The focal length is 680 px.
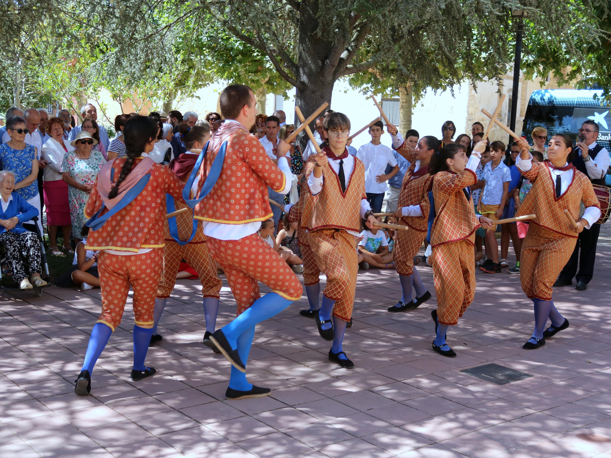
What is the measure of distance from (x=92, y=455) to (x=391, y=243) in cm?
626

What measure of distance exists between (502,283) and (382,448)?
497 cm

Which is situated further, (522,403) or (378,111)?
(378,111)

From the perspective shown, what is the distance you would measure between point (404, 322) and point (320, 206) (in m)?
1.86

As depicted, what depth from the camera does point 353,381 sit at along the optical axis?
4.71 metres

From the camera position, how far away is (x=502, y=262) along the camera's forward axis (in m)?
8.95

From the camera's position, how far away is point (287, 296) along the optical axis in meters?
4.13

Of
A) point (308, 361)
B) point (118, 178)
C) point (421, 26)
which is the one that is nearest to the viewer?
point (118, 178)

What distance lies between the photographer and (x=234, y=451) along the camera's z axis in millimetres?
3573

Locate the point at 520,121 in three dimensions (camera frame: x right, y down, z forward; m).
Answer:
(9.89, -4.95, 30.97)

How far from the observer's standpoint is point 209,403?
423 cm

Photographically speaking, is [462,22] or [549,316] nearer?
[549,316]

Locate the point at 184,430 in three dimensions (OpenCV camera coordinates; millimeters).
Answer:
(-684, 1138, 3822)

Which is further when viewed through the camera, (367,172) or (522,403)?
(367,172)

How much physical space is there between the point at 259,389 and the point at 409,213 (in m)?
2.28

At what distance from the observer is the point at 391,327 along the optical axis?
612 centimetres

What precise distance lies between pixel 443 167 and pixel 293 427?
2534 millimetres

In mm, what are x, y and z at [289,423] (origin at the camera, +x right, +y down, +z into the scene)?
(-92, 1139, 3944)

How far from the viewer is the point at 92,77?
31.2 feet

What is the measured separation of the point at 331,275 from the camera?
4905 mm

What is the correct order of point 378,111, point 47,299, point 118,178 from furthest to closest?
point 378,111 > point 47,299 > point 118,178

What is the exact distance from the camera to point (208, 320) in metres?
5.23

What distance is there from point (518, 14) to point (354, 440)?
597 centimetres
